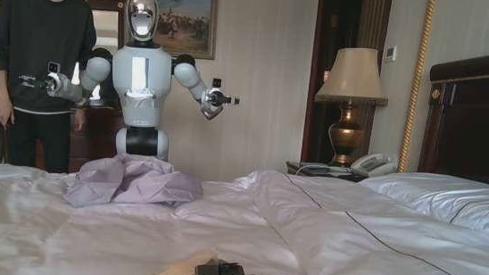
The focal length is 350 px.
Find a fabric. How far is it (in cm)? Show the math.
Location: (37, 31)
Edge pixels: (15, 104), (54, 1)
Size in the image = sqrt((54 - 15)^2 + (104 - 1)^2) = 110 px
Actual size ≈ 58.2 cm
Distance = focal length * actual size / size in the image = 350 * 58.2 / 110 = 185.2 cm
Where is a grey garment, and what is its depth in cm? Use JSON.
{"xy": [130, 179], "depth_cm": 116.2}
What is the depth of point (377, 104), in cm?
215.0
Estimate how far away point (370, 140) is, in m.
2.385
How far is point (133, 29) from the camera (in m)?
1.603
